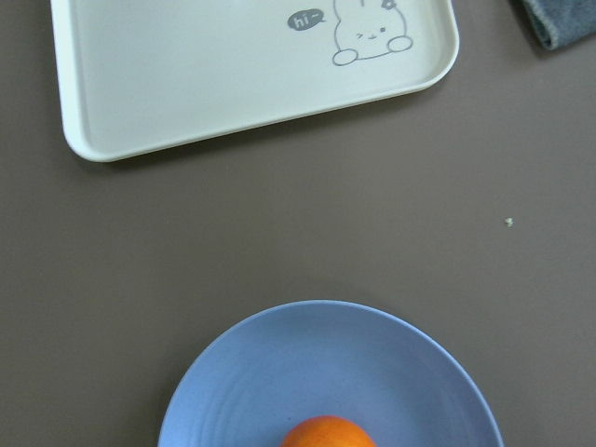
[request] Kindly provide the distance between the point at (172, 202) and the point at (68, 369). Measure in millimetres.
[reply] 158 millimetres
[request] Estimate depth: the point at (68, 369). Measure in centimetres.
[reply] 34.7 centimetres
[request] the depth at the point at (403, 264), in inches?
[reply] 12.7 inches
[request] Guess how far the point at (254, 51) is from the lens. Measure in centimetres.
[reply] 35.6 centimetres
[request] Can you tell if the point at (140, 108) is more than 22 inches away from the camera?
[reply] No
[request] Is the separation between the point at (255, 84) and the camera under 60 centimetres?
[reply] Yes
